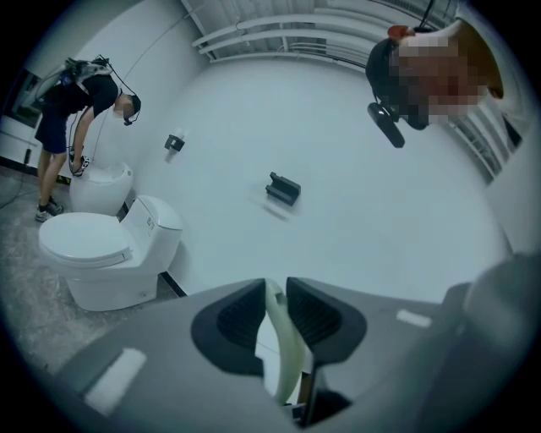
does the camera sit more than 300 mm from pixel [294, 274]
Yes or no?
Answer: Yes
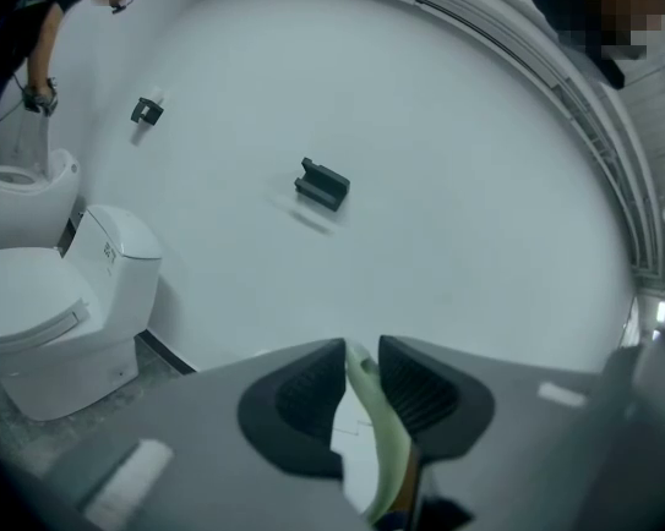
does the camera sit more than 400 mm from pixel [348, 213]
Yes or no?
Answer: Yes
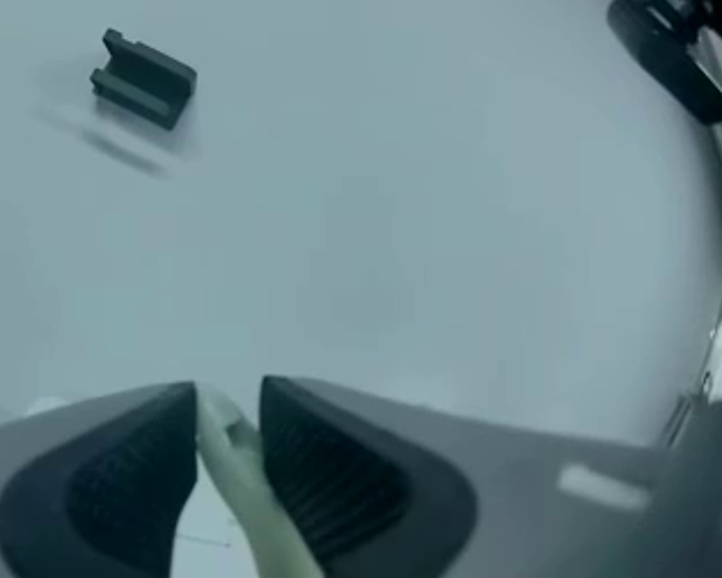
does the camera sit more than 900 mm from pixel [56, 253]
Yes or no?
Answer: No
